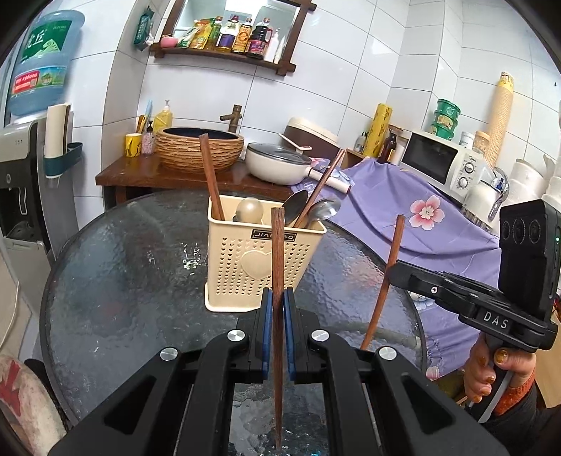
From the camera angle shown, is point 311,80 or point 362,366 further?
point 311,80

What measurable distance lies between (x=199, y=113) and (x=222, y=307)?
1.06m

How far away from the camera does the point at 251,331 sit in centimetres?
8.3

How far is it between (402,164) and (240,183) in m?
0.86

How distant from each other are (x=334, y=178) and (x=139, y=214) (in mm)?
716

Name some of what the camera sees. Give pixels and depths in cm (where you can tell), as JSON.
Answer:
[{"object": "round glass table", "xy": [130, 282]}, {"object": "upright brown chopstick", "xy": [277, 254]}, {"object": "cream perforated utensil holder", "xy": [260, 261], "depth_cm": 26.6}, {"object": "water dispenser", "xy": [20, 190]}, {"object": "white pan", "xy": [279, 163], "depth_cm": 80.5}, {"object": "beige spoon", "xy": [249, 209], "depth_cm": 28.9}]

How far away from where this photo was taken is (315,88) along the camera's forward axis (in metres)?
1.08

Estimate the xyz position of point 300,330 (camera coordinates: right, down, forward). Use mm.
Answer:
(9, 43, 84)

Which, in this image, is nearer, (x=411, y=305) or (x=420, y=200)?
(x=411, y=305)

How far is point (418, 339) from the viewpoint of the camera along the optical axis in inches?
13.06

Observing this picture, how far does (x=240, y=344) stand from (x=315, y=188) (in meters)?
0.27

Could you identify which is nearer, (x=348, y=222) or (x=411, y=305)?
(x=411, y=305)

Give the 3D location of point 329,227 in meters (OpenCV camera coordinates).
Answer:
(0.154, -0.002, 0.672)

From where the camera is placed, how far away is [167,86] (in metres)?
0.85

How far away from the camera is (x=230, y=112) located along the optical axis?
40.94 inches

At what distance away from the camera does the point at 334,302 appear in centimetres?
38.6

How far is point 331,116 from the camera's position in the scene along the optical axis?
119.9 cm

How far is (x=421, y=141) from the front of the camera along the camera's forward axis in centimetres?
89.7
